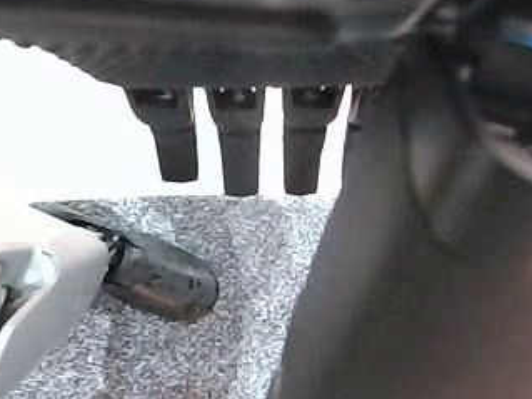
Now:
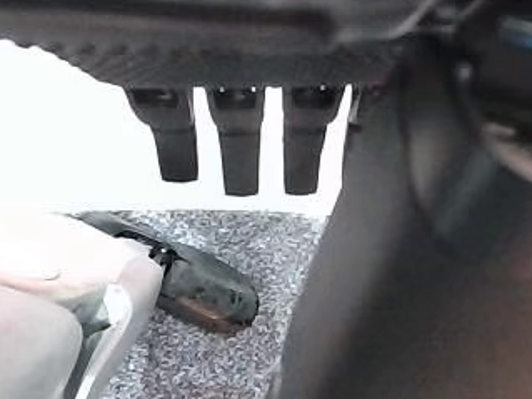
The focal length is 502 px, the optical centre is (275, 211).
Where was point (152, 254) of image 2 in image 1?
[102, 240]
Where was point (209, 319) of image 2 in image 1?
[167, 306]
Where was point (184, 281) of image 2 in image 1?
[138, 268]
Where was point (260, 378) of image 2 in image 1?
[224, 363]
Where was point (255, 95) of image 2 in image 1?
on the gripper
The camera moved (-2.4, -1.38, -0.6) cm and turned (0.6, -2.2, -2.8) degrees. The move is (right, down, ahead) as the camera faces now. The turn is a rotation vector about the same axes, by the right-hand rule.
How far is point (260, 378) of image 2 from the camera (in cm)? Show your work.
Same point in image 1: (224, 363)
Lens distortion: small
Without the rotation = (224, 363) rotated by (-0.6, 2.2, 2.8) degrees = (236, 366)
Disparity in x = 236 - 260 = -24 px
Pixels from centre = 236 - 275 = -39 px
Depth = (focal length × move right - pixels from centre × move ahead) / disparity = (502 × (-2.4) - (-39) × (-0.6)) / (-24) = (-1204.8 - 23.4) / (-24) = -1228.2 / (-24) = 51.2 cm
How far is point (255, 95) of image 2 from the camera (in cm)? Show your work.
Same point in image 1: it moves with the camera, so can't triangulate
Estimated depth ≈ 13.5 cm
